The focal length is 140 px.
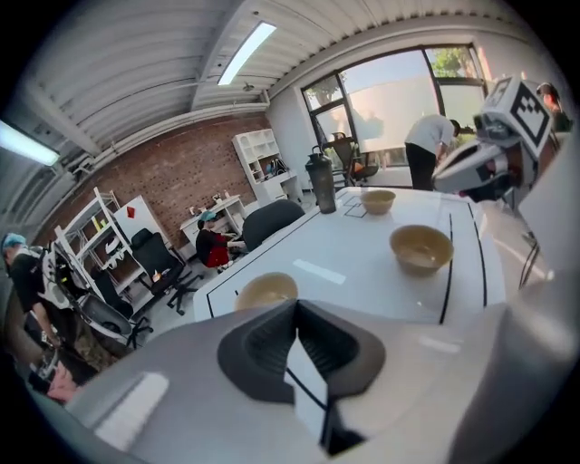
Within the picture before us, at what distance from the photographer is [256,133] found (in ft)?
8.990

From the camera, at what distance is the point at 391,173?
213.3cm

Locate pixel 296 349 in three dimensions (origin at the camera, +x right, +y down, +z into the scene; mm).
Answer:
(4, 177, 166)

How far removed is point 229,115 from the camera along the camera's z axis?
2453 mm

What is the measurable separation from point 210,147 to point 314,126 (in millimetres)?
2373

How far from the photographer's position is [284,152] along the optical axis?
3.386 m

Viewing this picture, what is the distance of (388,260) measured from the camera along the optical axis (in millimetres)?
242

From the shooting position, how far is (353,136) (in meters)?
2.369

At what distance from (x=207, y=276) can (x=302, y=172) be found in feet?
10.173

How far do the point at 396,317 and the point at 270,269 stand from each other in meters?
0.283

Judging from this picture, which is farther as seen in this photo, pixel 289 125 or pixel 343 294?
pixel 289 125

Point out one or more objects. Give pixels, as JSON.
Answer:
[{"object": "person", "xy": [427, 150]}]

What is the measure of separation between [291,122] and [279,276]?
12.022 feet

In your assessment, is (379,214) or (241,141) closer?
(379,214)

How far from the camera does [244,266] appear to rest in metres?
0.381

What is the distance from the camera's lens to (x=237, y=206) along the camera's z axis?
271.2 cm

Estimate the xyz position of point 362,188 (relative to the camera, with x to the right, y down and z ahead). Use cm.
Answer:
(32.7, -20.1, 60.3)

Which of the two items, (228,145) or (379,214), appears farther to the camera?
(228,145)
